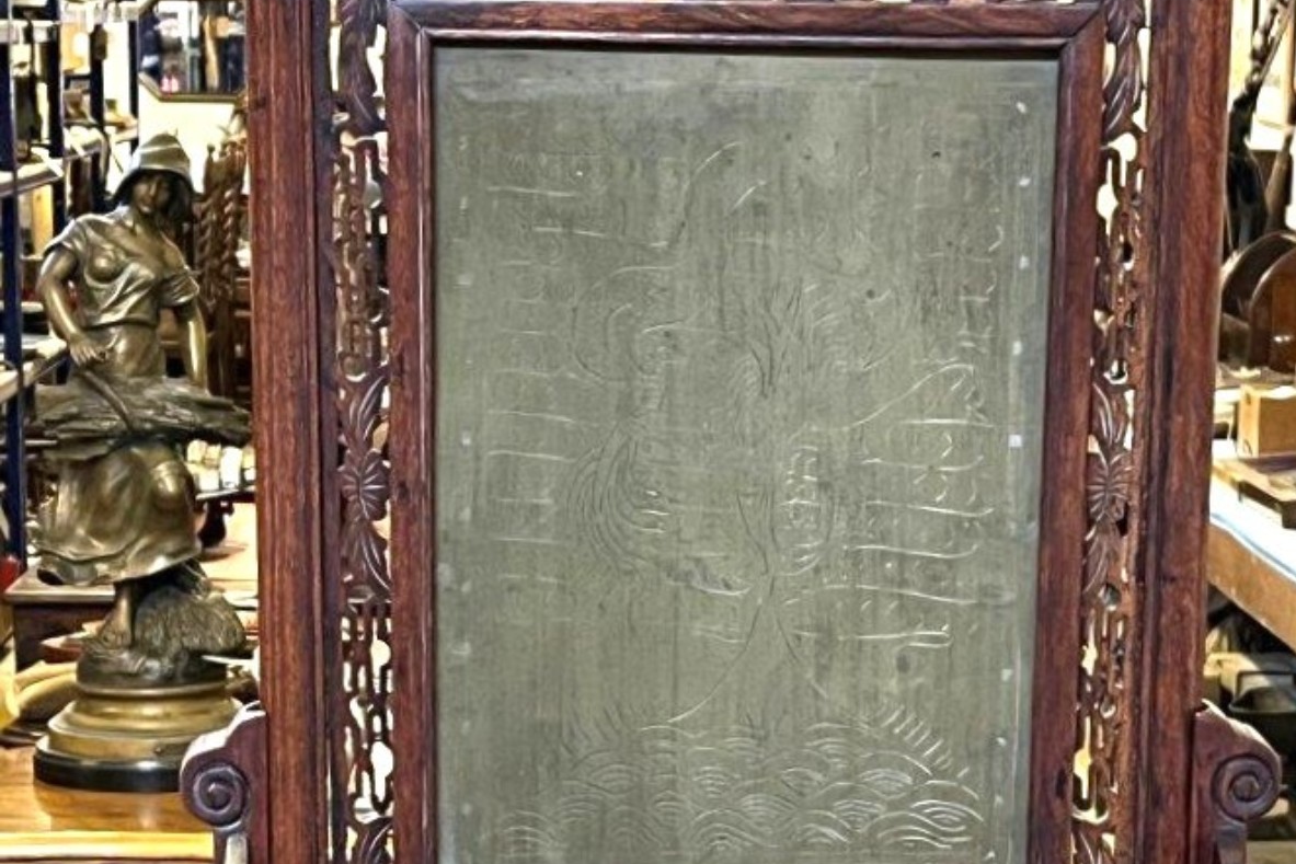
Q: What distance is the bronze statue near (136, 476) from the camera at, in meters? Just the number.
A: 2.855
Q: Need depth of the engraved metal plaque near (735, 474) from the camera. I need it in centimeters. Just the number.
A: 172.1
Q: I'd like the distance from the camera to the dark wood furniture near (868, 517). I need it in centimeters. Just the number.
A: 172.7
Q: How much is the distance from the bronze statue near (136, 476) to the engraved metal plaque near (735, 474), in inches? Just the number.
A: 47.0
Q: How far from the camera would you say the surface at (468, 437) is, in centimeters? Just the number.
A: 171.4
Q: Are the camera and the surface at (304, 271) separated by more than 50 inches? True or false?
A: true
